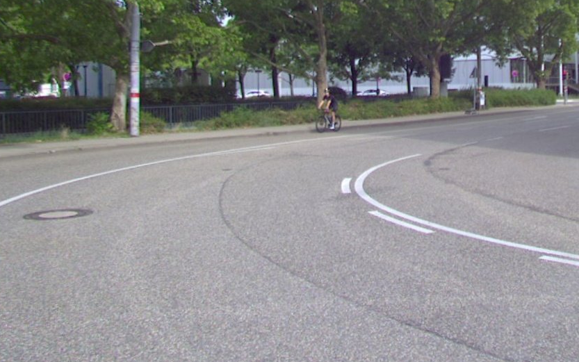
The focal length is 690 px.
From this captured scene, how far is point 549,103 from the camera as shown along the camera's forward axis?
57.3 m

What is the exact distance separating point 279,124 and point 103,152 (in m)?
11.5

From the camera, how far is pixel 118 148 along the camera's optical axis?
21.1 metres

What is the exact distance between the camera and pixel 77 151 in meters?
19.9

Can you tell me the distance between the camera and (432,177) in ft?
38.9

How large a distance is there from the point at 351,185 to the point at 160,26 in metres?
22.6

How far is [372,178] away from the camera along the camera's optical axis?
12.4 metres

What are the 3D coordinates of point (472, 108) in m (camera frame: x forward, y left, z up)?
(45.99, -12.51, 4.70)

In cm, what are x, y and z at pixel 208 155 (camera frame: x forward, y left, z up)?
(1805, 195, 64)

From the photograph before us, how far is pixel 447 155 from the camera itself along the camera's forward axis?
53.8 feet

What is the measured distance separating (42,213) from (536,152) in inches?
451

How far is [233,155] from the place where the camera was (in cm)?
1798

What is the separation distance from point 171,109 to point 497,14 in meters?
21.7

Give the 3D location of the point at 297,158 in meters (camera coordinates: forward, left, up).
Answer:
(16.43, -0.24, 0.51)

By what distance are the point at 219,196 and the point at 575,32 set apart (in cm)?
5310

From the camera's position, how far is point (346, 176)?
495 inches

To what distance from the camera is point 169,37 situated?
32.5m

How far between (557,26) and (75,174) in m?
50.5
